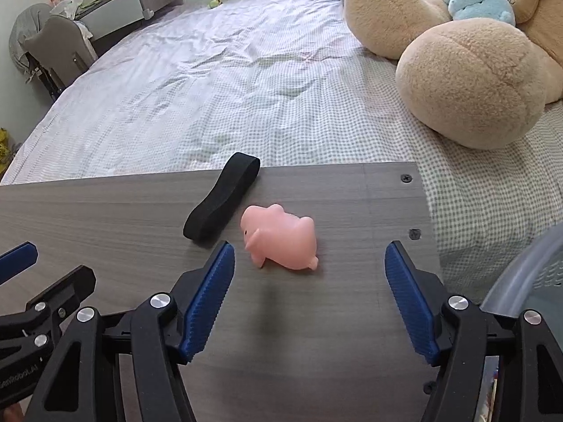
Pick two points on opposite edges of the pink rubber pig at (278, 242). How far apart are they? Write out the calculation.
Actual size ≈ 3.4 cm
Edge pixels: (278, 204), (279, 265)
Apparent size = sqrt((279 - 278)^2 + (265 - 204)^2) = 61 px
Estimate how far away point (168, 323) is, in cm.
6.7
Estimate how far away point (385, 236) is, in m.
0.167
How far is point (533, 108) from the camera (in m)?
0.214
